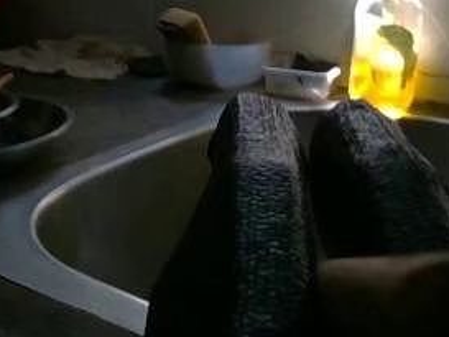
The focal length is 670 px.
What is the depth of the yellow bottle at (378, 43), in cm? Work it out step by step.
Actual size ≈ 7.0 cm
Edge pixels: (354, 41), (421, 47)
Size in pixels = √((421 − 354)² + (47 − 41)²) = 67 px
Depth = focal length × actual size ÷ size in pixels = 670 × 7.0 ÷ 67 = 70.0 cm
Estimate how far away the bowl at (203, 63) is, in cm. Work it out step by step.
Actual size ≈ 10.7 cm
Edge pixels: (169, 62), (262, 67)
Size in pixels = √((262 − 169)² + (67 − 62)²) = 93 px
Depth = focal length × actual size ÷ size in pixels = 670 × 10.7 ÷ 93 = 77.1 cm
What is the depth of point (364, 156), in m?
0.080
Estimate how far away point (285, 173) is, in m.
0.075
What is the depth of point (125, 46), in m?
0.907
